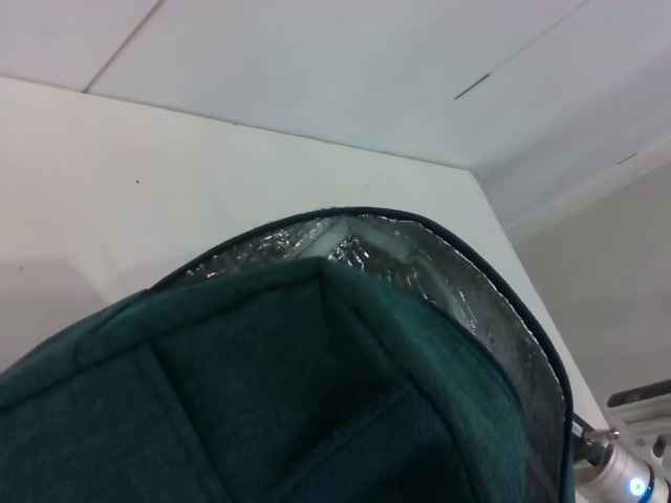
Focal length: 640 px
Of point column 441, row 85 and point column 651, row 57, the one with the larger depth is point column 651, row 57.
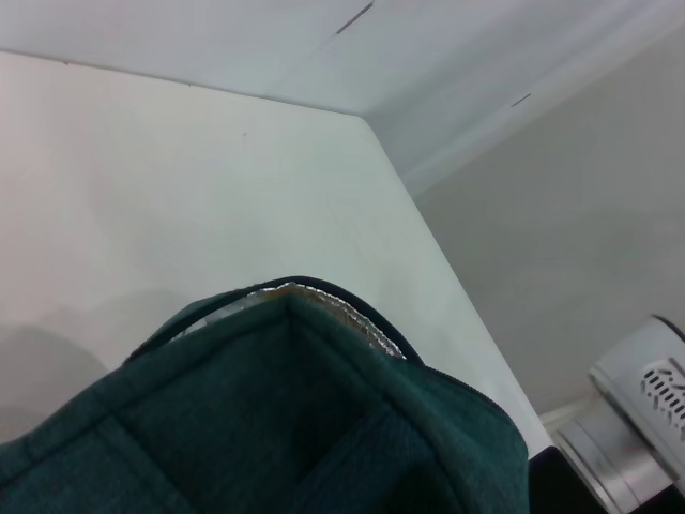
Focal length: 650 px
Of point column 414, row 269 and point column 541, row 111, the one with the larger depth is point column 541, row 111.
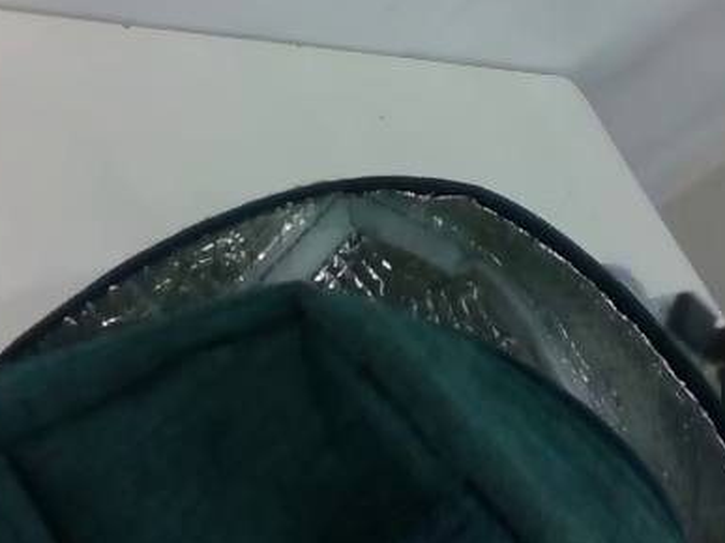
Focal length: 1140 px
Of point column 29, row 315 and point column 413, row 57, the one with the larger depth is point column 413, row 57.
